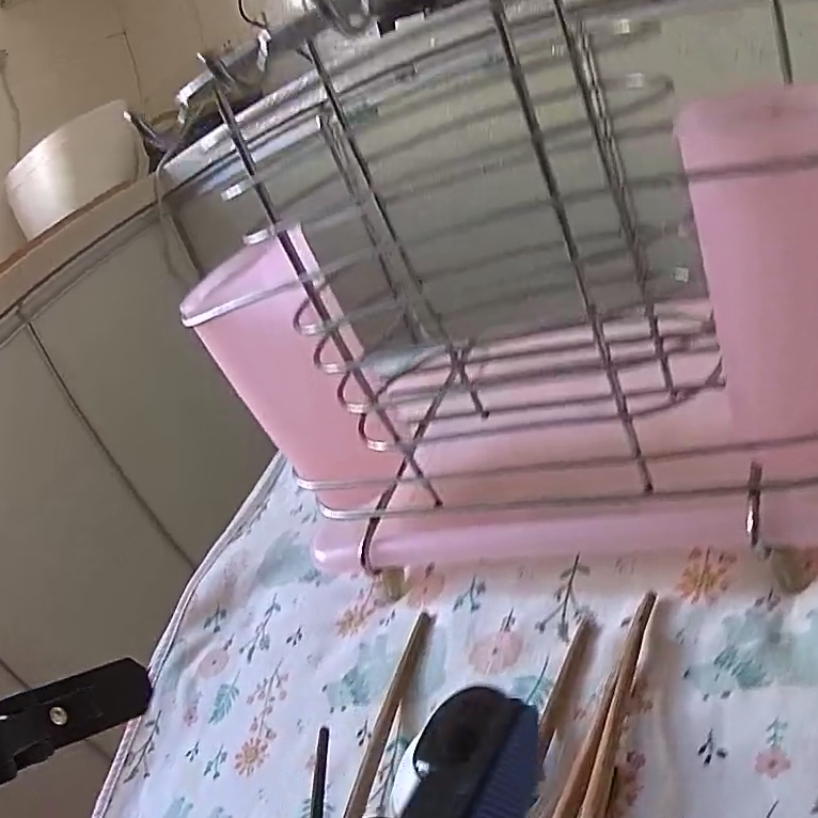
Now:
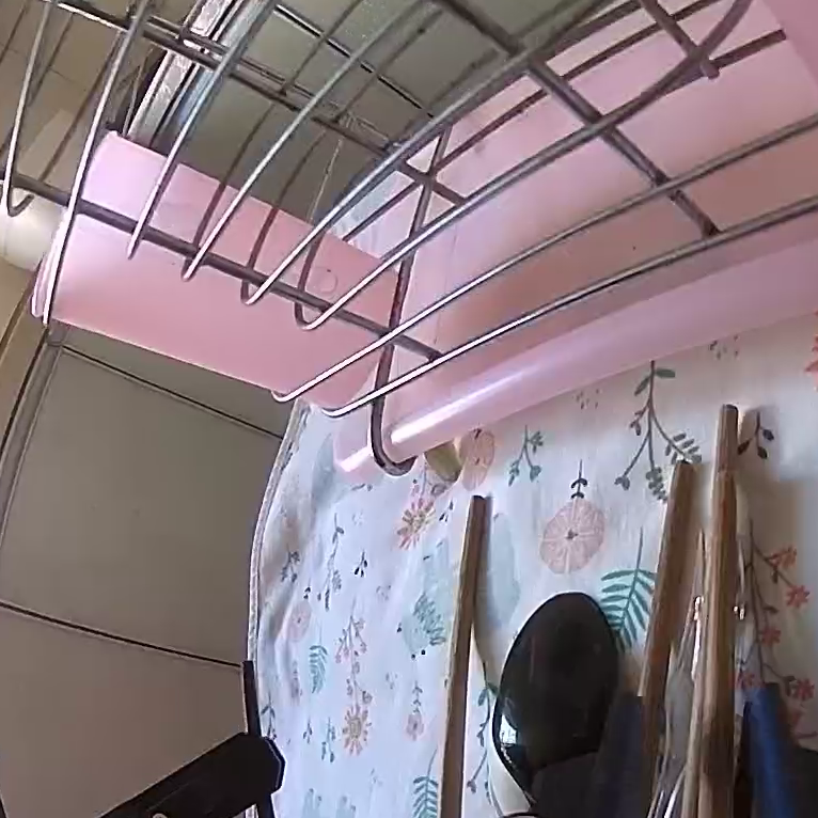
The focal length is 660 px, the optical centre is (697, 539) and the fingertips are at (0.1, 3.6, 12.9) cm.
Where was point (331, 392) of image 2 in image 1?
[338, 498]
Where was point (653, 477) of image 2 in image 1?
[562, 628]
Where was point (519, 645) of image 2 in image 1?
[438, 715]
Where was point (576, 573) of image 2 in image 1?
[493, 675]
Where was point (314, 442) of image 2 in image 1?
[271, 532]
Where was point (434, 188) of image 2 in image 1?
[474, 396]
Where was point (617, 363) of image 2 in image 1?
[554, 549]
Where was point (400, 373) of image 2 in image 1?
[401, 506]
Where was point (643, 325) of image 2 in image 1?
[581, 530]
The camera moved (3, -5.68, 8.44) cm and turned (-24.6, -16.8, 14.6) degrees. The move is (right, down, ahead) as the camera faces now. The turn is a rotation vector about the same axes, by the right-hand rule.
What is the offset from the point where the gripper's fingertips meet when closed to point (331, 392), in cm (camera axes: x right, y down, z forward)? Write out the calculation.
In image 1: (338, 498)
Lens distortion: large, but it has little effect on this depth
Without the rotation = (338, 498) rotated by (24.6, 16.8, -14.6) degrees = (505, 282)
Parallax in x = 505 - 331 = 174 px
Pixels from centre = 505 - 697 = -192 px
Depth = (focal length * move right - pixels from centre * move ahead) / parallax = (660 * 3 - (-192) * 8.44) / 174 = (1980 - (-1620.48)) / 174 = 3600.48 / 174 = 20.7 cm
Right of the camera: about -13.2 cm
Down from the camera: about -5.3 cm
Offset = (right, down, depth) - fingertips = (-13.2, -5.3, 20.7) - (0.1, 3.6, 12.9) = (-13.3, -8.9, 7.8) cm
Is that point where the fingertips would close? no
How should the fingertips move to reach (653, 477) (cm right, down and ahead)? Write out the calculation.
In image 1: (562, 628)
Lens distortion: small
Without the rotation = (562, 628) rotated by (24.6, 16.8, -14.6) degrees = (747, 347)
Parallax in y = 347 - 477 = -130 px
Pixels from centre = 347 - 539 = -192 px
Depth = (focal length * move down - pixels from centre * move ahead) / parallax = (660 * (-5.68) - (-192) * 8.44) / (-130) = (-3748.8 - (-1620.48)) / (-130) = -2128.32 / (-130) = 16.4 cm
Right of the camera = (x - centre x) * depth / focal length = (653 - 697) * 16.4 / 660 = -1.1 cm
Down from the camera = (y - centre y) * depth / focal length = (477 - 539) * 16.4 / 660 = -1.5 cm
Offset = (right, down, depth) - fingertips = (-1.1, -1.5, 16.4) - (0.1, 3.6, 12.9) = (-1.2, -5.1, 3.5) cm
Is that point where the fingertips would close? no
